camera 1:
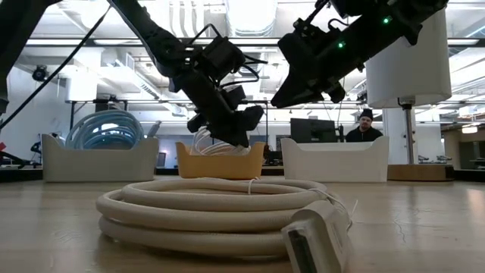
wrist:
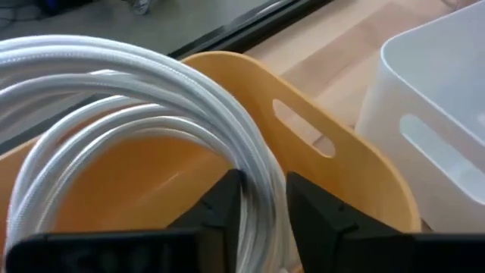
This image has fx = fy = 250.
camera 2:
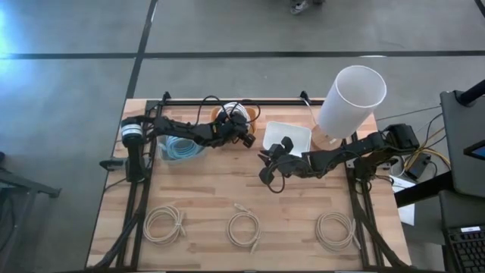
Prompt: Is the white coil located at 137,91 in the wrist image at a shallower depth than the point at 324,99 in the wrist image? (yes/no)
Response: yes

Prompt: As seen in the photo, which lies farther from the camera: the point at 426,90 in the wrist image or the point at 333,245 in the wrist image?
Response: point at 426,90 in the wrist image

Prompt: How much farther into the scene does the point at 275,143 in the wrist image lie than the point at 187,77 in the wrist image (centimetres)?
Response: 9.4

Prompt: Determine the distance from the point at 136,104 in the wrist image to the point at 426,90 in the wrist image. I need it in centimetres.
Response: 22.1

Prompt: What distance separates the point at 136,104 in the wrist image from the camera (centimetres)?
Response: 11.0

